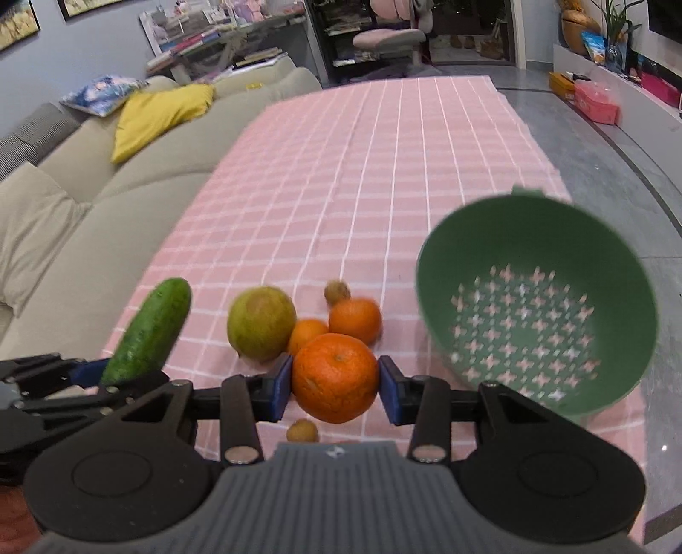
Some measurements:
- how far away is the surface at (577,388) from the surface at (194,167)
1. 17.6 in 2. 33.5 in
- 2. 33.5 in
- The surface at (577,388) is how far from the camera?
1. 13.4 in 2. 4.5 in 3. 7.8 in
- 3. 7.8 in
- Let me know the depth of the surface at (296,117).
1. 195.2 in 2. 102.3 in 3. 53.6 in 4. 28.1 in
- 4. 28.1 in
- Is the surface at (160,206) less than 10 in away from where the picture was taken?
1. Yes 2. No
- 2. No
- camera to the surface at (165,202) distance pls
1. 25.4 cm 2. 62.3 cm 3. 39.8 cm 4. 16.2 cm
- 2. 62.3 cm
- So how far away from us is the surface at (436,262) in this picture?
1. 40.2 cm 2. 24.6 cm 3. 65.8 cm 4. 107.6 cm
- 2. 24.6 cm
